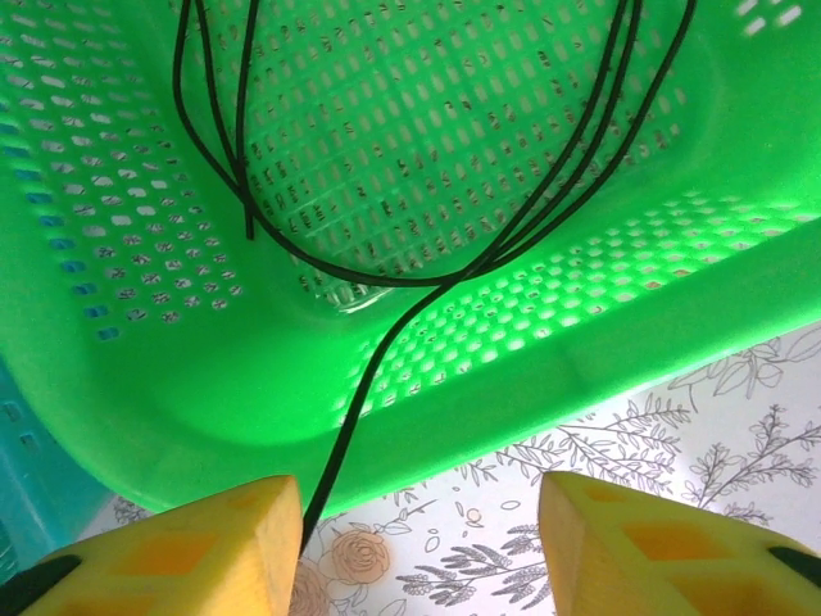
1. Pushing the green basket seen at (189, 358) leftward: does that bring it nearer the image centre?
no
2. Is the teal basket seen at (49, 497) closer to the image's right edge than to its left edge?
no
